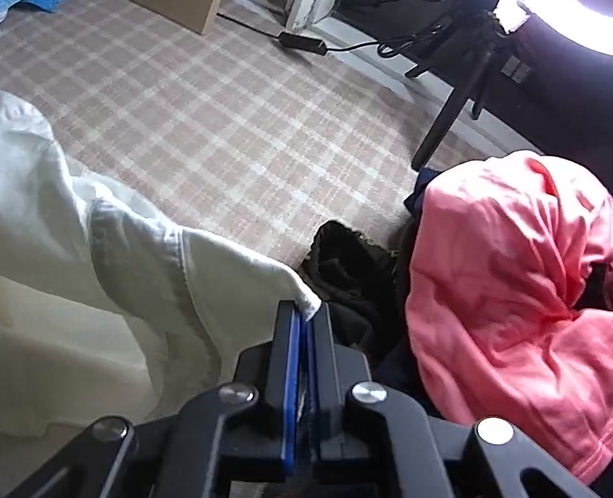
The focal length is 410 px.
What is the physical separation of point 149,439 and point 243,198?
311mm

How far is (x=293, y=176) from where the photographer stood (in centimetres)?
39.9

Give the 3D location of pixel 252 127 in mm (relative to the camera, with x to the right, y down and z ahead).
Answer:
(-55, -124, 414)

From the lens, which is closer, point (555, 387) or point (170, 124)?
point (555, 387)

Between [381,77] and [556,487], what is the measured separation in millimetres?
564

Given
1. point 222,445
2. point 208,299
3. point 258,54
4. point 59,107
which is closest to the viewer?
point 222,445

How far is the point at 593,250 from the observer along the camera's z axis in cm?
20.6

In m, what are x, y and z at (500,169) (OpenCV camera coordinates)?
(0.121, -0.047, 0.237)

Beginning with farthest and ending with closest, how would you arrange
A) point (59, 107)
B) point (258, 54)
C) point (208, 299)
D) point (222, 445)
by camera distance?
point (258, 54)
point (59, 107)
point (208, 299)
point (222, 445)

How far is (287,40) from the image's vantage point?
493mm

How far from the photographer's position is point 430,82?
1.801ft

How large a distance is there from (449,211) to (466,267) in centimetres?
3.5

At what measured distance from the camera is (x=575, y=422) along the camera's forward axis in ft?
0.511

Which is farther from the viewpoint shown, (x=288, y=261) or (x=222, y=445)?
(x=288, y=261)

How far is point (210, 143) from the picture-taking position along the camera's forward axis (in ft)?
1.272

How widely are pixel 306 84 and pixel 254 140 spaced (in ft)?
0.413

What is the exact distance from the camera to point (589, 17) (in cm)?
24.3

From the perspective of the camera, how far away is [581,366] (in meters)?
0.175

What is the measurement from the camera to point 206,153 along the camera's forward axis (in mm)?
380

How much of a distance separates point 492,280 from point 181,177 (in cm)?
27.3

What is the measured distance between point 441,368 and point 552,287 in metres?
0.074

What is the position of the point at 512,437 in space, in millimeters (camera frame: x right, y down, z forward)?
(37, 35, 63)
